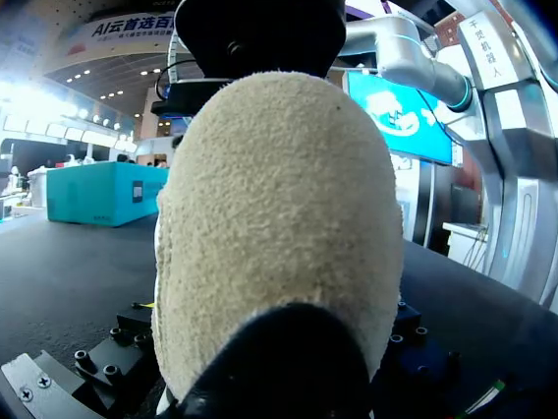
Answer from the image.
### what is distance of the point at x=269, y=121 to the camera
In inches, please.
Close to 2.4 in.

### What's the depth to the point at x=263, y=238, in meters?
Roughly 0.056 m from the viewpoint.

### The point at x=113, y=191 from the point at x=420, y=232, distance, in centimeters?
Estimated: 225.2 cm.

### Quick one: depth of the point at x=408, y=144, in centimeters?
Its depth is about 138.7 cm.

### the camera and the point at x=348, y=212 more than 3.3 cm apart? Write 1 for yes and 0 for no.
1

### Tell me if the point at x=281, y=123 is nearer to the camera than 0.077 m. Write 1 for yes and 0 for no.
1

